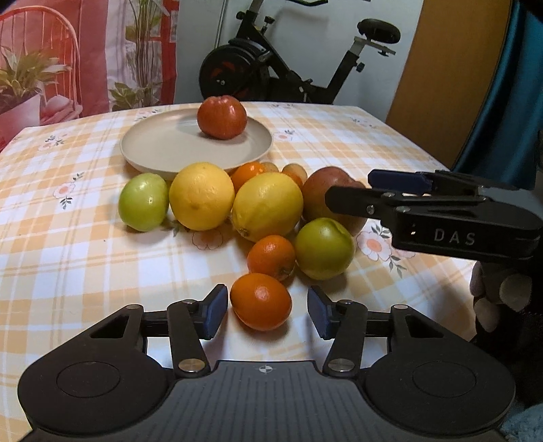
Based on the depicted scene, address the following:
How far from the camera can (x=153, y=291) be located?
0.171 m

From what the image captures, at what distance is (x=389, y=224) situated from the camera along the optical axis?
12.5cm

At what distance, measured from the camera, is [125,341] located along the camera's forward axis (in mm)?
64

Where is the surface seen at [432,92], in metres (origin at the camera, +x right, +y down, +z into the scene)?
(0.570, -0.467, 0.632)

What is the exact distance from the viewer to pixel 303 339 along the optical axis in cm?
16.5

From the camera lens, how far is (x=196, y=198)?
184 mm

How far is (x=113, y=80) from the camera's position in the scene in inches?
23.84

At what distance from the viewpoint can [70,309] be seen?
0.143 meters

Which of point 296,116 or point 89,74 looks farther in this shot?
point 89,74

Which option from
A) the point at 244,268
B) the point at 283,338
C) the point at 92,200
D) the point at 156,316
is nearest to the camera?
the point at 156,316

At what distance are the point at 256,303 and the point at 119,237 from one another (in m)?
0.139

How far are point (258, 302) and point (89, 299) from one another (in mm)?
130

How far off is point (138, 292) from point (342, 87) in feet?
4.968

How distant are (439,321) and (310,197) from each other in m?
0.171

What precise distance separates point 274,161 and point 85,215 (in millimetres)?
235

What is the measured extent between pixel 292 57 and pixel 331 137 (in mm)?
1228

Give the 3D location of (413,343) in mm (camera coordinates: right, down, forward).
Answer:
(44, 34, 61)

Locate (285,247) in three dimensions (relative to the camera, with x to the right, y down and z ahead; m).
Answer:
(0.014, 0.012, 0.179)

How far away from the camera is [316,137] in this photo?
0.399 meters

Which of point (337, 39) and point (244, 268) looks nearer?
point (244, 268)

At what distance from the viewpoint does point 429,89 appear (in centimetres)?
63.1

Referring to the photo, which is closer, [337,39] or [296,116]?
[296,116]

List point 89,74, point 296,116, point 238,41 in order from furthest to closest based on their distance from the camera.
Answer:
point 238,41 → point 89,74 → point 296,116
